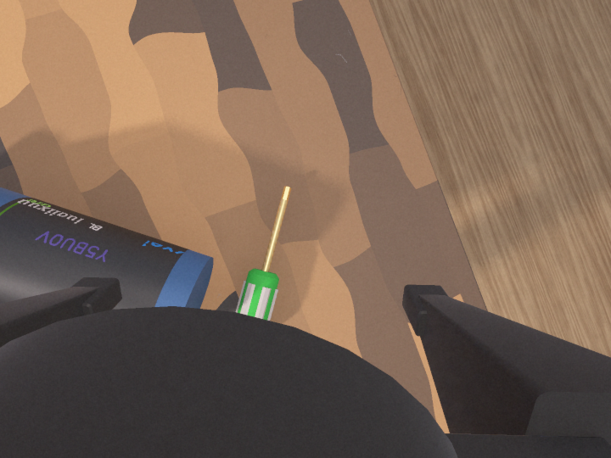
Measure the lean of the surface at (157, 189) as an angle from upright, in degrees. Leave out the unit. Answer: 90
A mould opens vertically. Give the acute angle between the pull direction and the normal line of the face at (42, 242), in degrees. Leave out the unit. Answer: 25
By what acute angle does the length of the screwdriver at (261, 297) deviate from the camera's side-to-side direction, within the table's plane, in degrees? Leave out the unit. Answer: 75
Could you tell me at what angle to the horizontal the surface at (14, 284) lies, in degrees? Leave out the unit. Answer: 19
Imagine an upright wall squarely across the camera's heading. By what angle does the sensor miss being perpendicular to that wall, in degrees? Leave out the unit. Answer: 8
